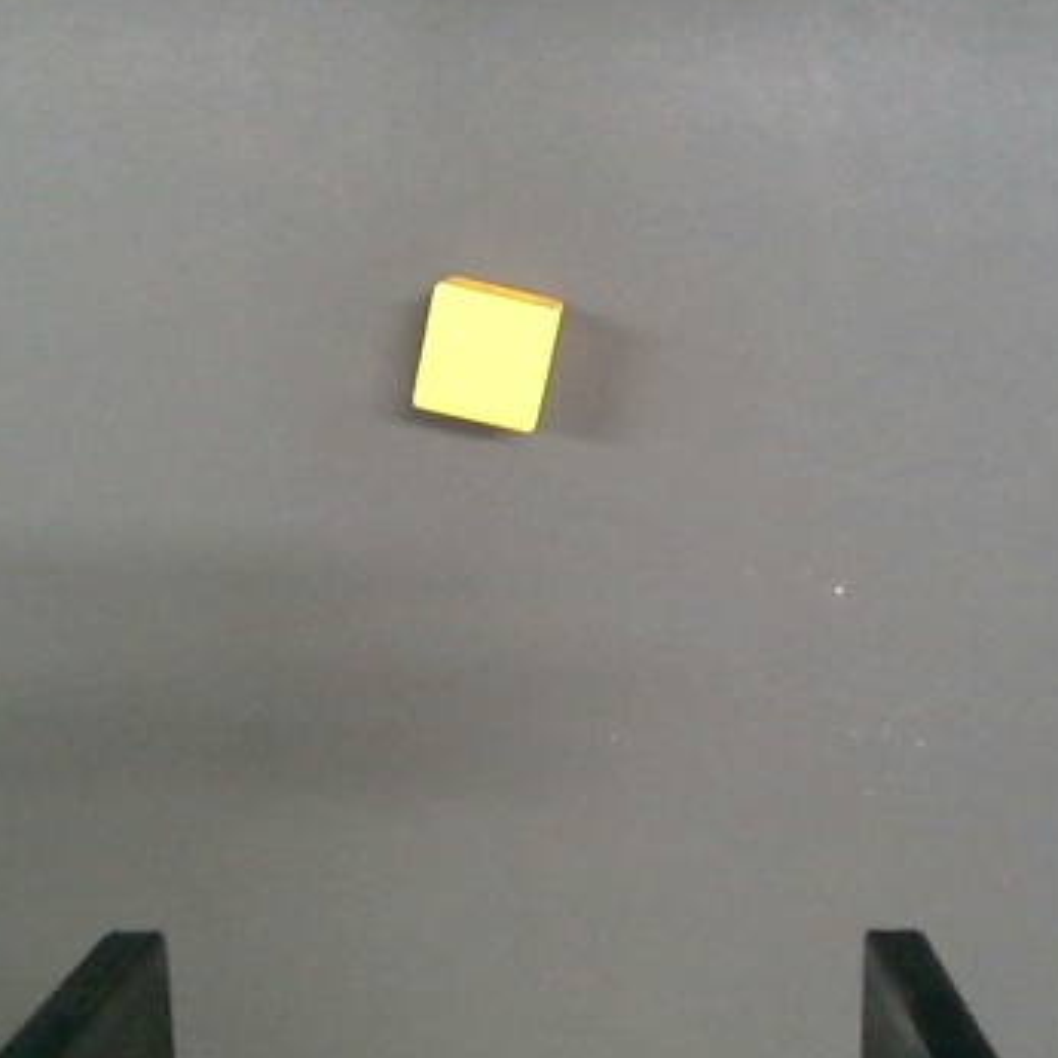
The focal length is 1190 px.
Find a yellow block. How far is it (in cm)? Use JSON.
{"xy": [490, 334], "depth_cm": 46.3}
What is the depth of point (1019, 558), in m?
0.54
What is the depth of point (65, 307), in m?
0.51
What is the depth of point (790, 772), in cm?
56.8
